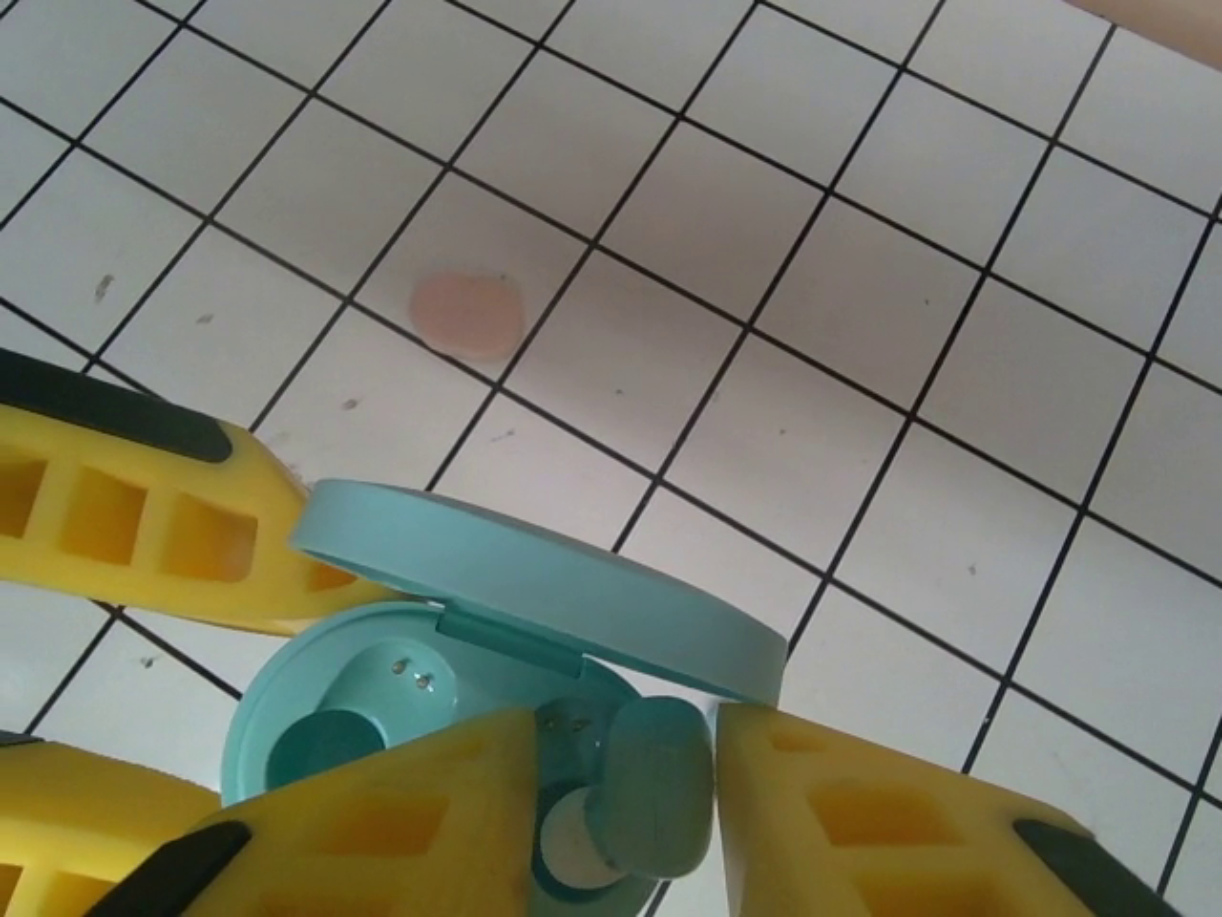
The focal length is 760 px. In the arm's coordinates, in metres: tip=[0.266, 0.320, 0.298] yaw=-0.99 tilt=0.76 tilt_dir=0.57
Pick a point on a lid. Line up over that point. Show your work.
Lid: at (520, 577)
Where the gripper would land: (627, 744)
Error right in the image ≈ -0.011 m
Error up in the image ≈ 0.018 m
Image right, in the arm's axes = (cos(yaw), sin(yaw)) = (cos(-0.99), sin(-0.99)) = (0.549, -0.836)
Image up, in the arm's axes = (-sin(yaw), cos(yaw)) = (0.836, 0.549)
Move = error right × image right + error up × image up = -0.011 × (0.549, -0.836) + 0.018 × (0.836, 0.549) = (0.009, 0.019) m
New position = tip + move = (0.266, 0.320) + (0.009, 0.019) = (0.275, 0.339) m
Distance to move = √(0.009² + 0.019²) = 0.021 m
Lined up already (within 0.02 m)? 0.021 ≥ 0.02, so no
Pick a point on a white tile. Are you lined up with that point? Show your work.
White tile: at (715, 218)
Where the gripper would land: (627, 744)
Error right in the image ≈ 0.060 m
Error up in the image ≈ 0.267 m
Image right, in the arm's axes = (cos(yaw), sin(yaw)) = (cos(-0.99), sin(-0.99)) = (0.549, -0.836)
Image up, in the arm's axes = (-sin(yaw), cos(yaw)) = (0.836, 0.549)
Move = error right × image right + error up × image up = 0.060 × (0.549, -0.836) + 0.267 × (0.836, 0.549) = (0.256, 0.096) m
New position = tip + move = (0.266, 0.320) + (0.256, 0.096) = (0.522, 0.416) m
Distance to move = √(0.256² + 0.096²) = 0.273 m
Lined up (within 0.02 m)? 0.273 ≥ 0.02, so no
